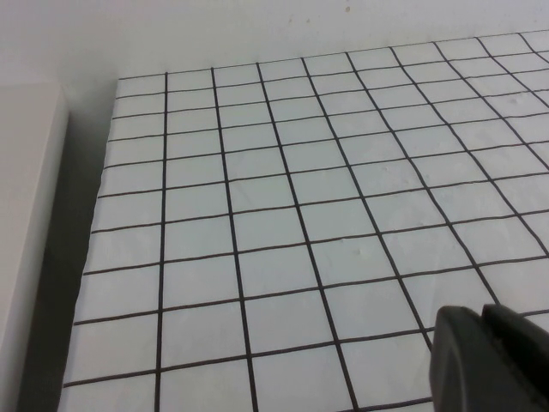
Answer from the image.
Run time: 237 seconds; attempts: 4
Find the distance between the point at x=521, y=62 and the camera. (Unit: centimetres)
57.2 cm
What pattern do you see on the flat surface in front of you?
It has a grid of dark lines that divides the white surface into rectangles.
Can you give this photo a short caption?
Empty surface seen from the gripper
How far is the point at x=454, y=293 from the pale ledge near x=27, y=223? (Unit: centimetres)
32.3 cm
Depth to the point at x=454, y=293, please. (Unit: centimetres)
34.4 cm
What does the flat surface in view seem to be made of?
Possibly glossy white tile
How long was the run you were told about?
237 seconds
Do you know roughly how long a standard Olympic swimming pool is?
A standard Olympic swimming pool is 50 metres long.
